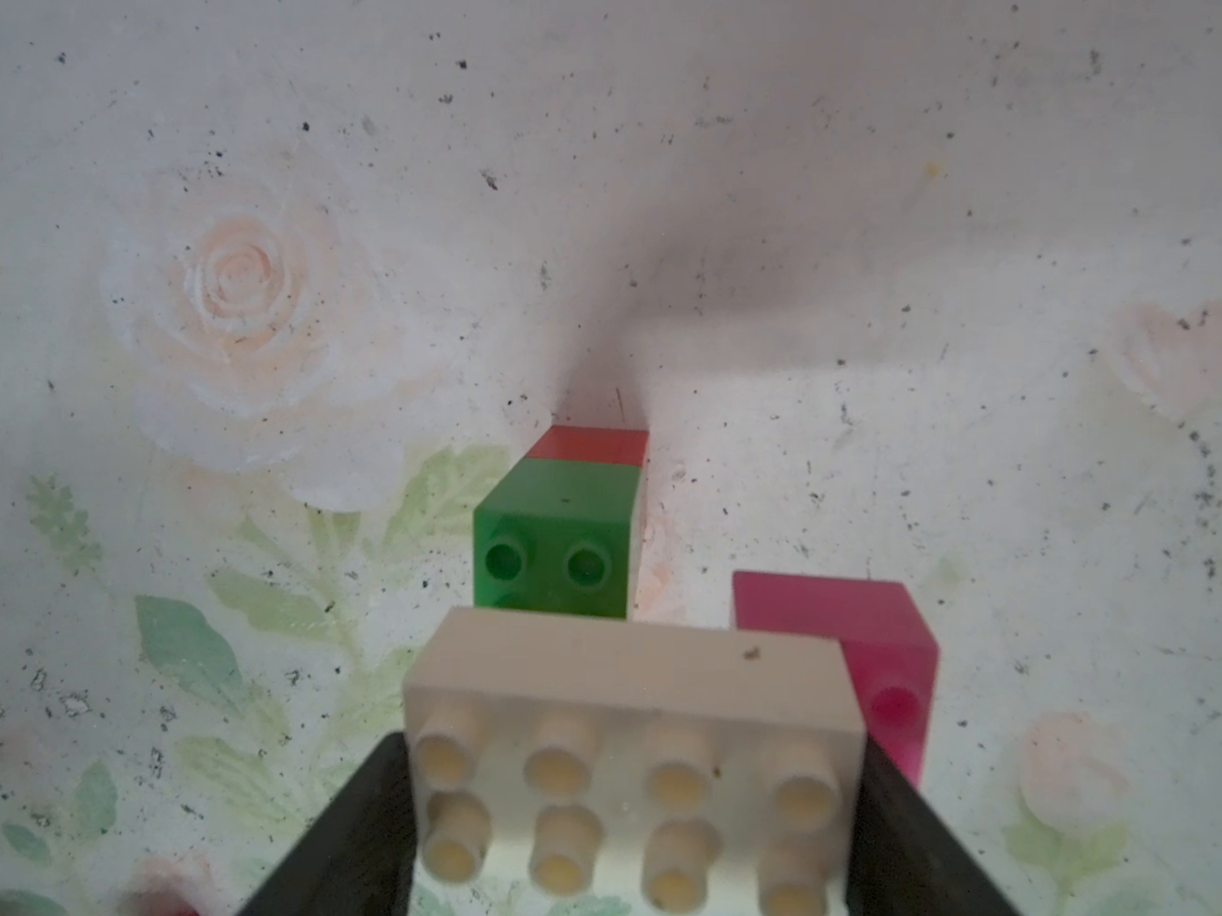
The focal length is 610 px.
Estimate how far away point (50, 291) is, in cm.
20.3
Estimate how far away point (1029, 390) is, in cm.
18.3
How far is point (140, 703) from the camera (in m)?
0.23
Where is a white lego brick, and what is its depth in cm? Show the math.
Pixel: (635, 759)
Edge pixels: (409, 742), (856, 789)
Apparent size = sqrt((856 - 409)^2 + (789 - 742)^2) = 449 px
True size: about 6.0 cm
Distance from the camera = focal length * true size / apparent size = 610 * 6.0 / 449 = 8.2 cm
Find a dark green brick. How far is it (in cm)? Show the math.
Pixel: (556, 524)
Edge pixels: (473, 529), (638, 542)
Apparent size = sqrt((638 - 473)^2 + (542 - 529)^2) = 166 px
True size: about 3.3 cm
Distance from the camera = focal length * true size / apparent size = 610 * 3.3 / 166 = 12.1 cm
